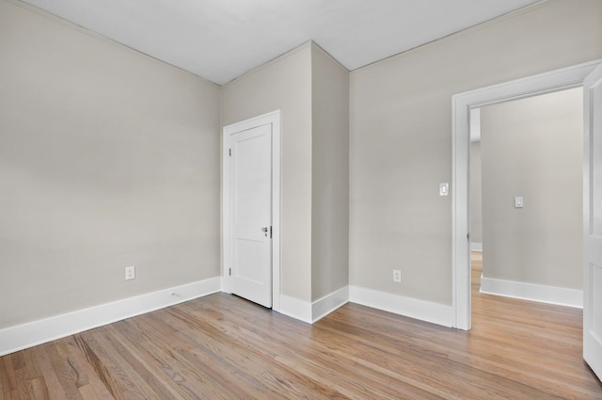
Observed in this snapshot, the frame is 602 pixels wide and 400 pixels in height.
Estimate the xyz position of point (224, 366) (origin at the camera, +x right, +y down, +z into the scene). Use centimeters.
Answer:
(-54, 117, 195)

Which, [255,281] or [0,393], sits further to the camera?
[255,281]

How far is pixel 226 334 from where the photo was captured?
7.88 feet

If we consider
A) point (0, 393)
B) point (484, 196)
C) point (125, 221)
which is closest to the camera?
point (0, 393)

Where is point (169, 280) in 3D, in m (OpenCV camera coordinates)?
(-1.46, 0.90, 3.08)

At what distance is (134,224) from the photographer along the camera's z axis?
110 inches

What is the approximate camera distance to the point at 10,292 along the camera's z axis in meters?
2.12

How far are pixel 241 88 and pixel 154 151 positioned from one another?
1.23 m

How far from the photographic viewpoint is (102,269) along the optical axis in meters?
2.58

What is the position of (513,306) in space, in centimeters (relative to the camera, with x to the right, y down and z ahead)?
(230, 115, 301)

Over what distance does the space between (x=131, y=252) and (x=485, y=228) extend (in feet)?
13.8

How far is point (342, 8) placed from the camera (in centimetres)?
223

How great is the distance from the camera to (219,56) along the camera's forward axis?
115 inches

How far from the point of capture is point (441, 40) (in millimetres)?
2600

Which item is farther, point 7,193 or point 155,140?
point 155,140

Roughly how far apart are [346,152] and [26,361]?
10.6 ft

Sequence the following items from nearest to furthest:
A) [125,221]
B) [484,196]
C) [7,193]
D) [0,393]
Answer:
[0,393], [7,193], [125,221], [484,196]

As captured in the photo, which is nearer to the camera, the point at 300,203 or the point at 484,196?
the point at 300,203

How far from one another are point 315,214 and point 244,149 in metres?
1.25

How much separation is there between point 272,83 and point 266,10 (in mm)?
786

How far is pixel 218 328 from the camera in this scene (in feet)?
8.24

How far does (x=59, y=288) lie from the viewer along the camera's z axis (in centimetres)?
234

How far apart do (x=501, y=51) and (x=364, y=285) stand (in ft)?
8.26
